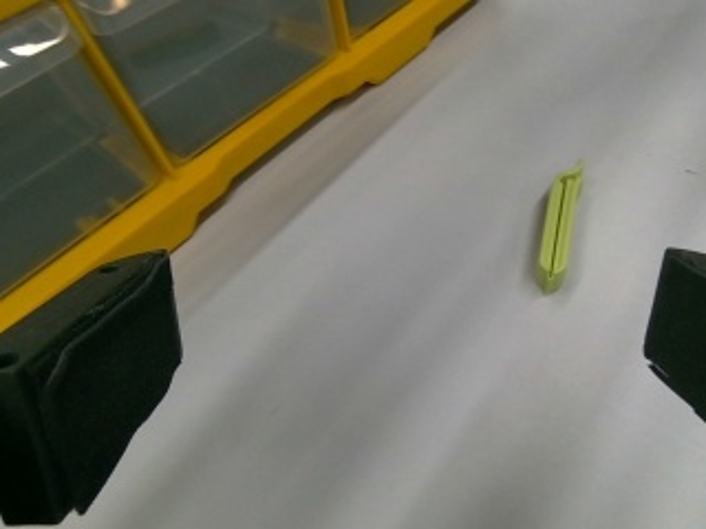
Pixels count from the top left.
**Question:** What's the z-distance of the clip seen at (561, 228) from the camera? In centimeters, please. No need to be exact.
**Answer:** 19 cm

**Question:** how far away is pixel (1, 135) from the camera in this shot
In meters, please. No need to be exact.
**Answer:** 0.17 m

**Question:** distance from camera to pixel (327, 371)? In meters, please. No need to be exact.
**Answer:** 0.18 m

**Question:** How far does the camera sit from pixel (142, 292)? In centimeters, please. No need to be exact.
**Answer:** 8 cm

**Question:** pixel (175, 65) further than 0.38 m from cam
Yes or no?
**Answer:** no

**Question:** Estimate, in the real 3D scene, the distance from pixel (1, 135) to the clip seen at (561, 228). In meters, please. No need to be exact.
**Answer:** 0.21 m

